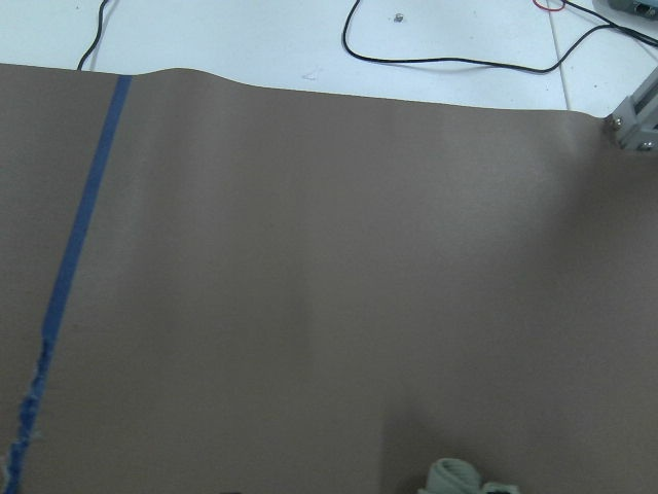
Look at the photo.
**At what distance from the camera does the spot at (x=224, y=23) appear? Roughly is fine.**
about 53 cm

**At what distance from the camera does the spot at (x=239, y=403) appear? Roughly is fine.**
about 27 cm

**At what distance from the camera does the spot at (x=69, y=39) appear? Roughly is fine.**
about 51 cm

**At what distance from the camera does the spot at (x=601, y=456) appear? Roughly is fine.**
about 26 cm

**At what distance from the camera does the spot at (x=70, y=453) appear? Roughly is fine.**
about 25 cm

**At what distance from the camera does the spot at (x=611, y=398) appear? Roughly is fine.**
about 28 cm

